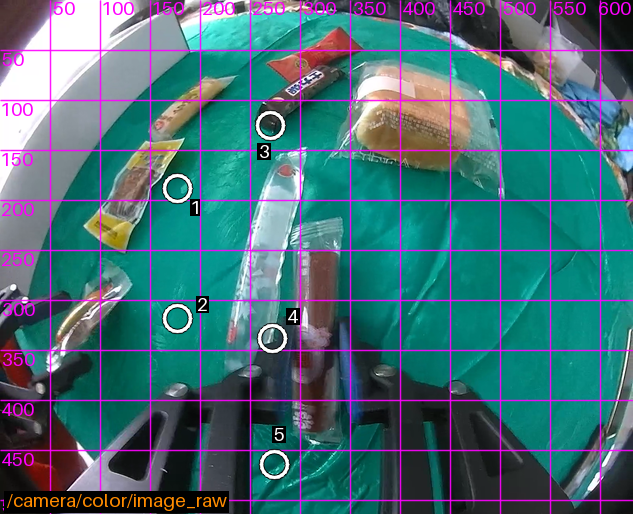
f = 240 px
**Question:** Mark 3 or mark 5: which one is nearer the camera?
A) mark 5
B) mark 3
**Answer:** A

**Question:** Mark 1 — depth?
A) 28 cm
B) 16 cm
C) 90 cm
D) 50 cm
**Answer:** B

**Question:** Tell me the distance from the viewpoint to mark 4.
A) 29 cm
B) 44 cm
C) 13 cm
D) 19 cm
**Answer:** C

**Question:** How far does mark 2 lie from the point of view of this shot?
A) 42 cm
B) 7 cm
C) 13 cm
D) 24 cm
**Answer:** C

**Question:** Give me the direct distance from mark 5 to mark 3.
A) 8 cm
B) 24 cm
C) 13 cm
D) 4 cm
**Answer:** B

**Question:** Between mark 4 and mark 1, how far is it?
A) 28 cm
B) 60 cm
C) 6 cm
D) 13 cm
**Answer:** D

